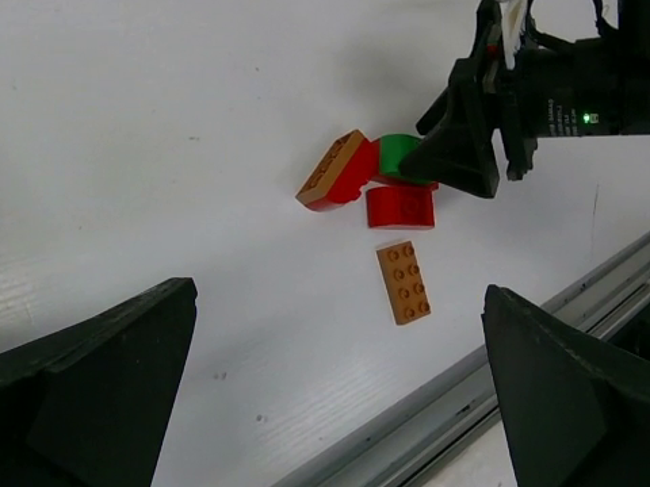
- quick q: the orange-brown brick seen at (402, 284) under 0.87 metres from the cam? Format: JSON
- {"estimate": true}
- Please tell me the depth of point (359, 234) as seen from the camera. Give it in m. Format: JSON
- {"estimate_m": 0.425}
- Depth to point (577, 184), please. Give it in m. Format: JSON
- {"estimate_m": 0.587}
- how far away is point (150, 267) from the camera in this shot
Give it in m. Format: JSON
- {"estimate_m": 0.341}
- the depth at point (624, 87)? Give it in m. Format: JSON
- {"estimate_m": 0.284}
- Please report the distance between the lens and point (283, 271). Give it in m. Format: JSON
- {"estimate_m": 0.386}
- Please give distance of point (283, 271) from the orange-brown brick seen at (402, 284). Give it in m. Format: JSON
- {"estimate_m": 0.103}
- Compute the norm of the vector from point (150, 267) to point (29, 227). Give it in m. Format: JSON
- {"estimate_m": 0.070}
